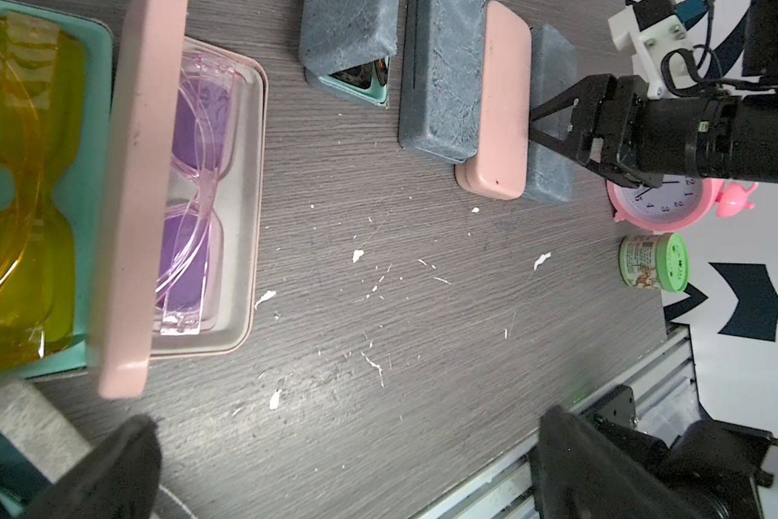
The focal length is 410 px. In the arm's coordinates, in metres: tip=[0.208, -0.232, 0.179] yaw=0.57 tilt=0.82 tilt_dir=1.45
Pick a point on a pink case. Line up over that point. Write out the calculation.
Pink case: pixel (493, 175)
Spot straight below the gripper: (185, 341)
Error right in the picture ≈ 0.240 m
Error up in the picture ≈ 0.109 m
Picture right, in the arm's axes = (cos(yaw), sin(yaw)) = (cos(0.57), sin(0.57)) = (0.842, 0.540)
Picture up, in the arm's axes = (-sin(yaw), cos(yaw)) = (-0.540, 0.842)
Move = error right × picture right + error up × picture up = 0.240 × (0.842, 0.540) + 0.109 × (-0.540, 0.842) = (0.143, 0.221) m
Target = tip + move = (0.208, -0.232) + (0.143, 0.221) = (0.351, -0.011) m
Distance to move = √(0.143² + 0.221²) = 0.263 m
Lined up already (within 0.02 m)? 0.263 ≥ 0.02, so no
